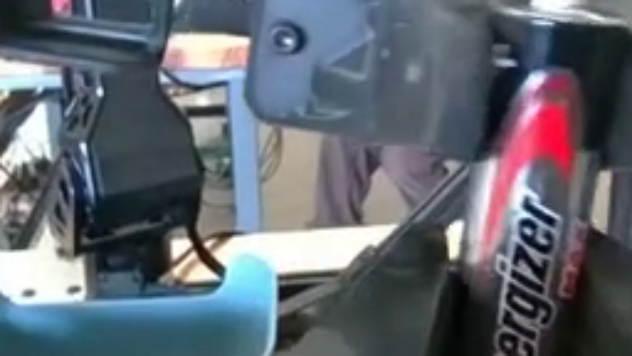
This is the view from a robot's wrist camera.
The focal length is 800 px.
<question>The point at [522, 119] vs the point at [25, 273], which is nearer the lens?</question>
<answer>I'd say the point at [522, 119].</answer>
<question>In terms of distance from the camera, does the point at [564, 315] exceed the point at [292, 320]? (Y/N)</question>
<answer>N.</answer>
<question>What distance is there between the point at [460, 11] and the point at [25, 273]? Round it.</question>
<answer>~60 centimeters</answer>
